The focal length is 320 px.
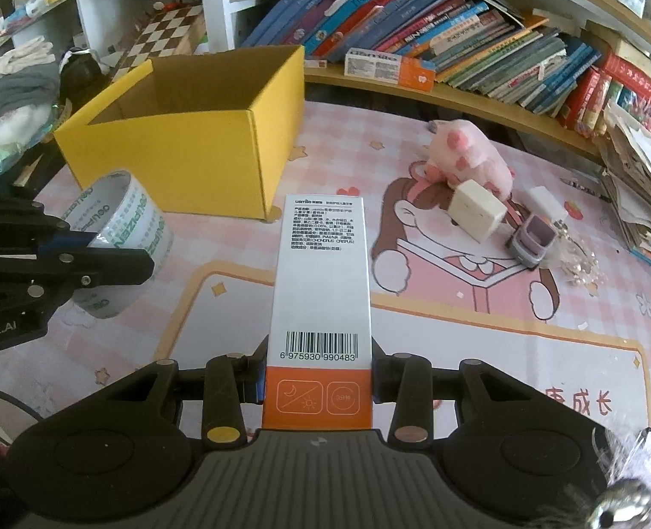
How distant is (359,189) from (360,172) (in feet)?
0.11

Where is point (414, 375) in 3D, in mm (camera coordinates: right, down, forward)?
(26, 31, 85)

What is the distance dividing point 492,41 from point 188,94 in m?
0.50

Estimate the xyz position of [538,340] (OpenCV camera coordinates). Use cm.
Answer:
(19.9, 7.1, 24.3)

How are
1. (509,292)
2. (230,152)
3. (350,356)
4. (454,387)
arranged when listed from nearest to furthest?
(454,387) → (350,356) → (230,152) → (509,292)

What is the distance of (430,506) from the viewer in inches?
1.42

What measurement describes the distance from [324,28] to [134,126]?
1.306 feet

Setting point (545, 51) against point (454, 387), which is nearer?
point (454, 387)

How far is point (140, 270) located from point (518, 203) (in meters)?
0.41

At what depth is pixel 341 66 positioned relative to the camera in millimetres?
486

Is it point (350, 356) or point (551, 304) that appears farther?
point (551, 304)

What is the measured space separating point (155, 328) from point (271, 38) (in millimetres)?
529

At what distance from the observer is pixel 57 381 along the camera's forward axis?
0.20 meters

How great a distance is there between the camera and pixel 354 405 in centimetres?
10.1

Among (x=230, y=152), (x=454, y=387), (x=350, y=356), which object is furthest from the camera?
(x=230, y=152)

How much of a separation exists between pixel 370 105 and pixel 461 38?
0.708 ft

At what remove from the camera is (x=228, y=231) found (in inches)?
12.00

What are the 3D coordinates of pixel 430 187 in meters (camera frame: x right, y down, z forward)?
(0.124, -0.091, 0.358)

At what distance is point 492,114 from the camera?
17.03 inches

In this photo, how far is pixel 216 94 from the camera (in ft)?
1.33

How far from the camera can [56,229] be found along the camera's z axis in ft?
0.38

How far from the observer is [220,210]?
311 mm

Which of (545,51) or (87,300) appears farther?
(545,51)
